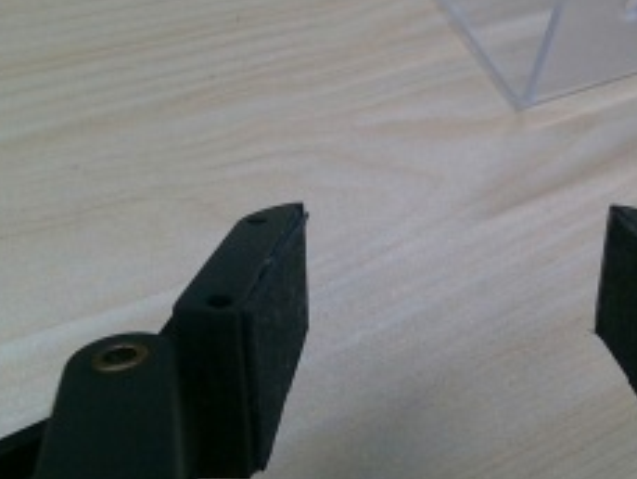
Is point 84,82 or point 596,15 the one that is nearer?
point 596,15

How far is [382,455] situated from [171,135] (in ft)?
0.345

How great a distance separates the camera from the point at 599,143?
0.571 feet

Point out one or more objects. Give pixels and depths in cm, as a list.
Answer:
- rack [602,4]: 15.2 cm

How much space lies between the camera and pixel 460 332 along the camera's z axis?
0.143 meters

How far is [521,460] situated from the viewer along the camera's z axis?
0.127 metres

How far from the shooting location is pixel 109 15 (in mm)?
204

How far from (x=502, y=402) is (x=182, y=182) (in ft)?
0.329

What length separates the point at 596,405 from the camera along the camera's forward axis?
132 mm

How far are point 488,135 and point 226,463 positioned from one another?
0.431ft

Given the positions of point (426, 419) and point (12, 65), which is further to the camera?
point (12, 65)

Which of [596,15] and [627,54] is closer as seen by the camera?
[596,15]

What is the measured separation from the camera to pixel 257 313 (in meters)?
0.073

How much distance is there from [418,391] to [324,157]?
72 mm

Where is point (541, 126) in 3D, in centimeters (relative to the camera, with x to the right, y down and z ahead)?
(6.8, -3.5, 17.8)

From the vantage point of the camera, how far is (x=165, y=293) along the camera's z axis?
0.498 ft

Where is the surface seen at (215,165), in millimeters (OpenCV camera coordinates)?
(-27, -20, 172)

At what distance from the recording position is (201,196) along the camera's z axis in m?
0.167
